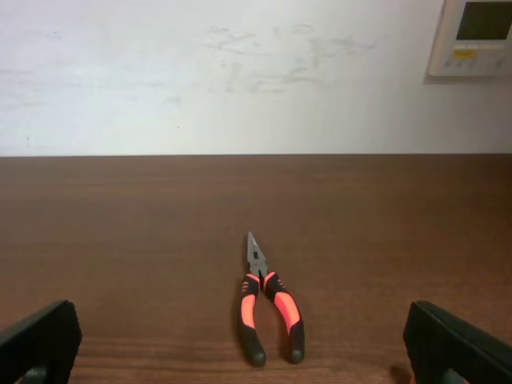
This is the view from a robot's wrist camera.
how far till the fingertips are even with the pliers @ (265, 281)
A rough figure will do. It's 19 centimeters.
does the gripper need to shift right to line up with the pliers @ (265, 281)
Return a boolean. True
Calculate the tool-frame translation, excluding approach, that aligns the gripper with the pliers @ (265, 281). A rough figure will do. It's 2 centimeters right and 14 centimeters down in the gripper's frame.
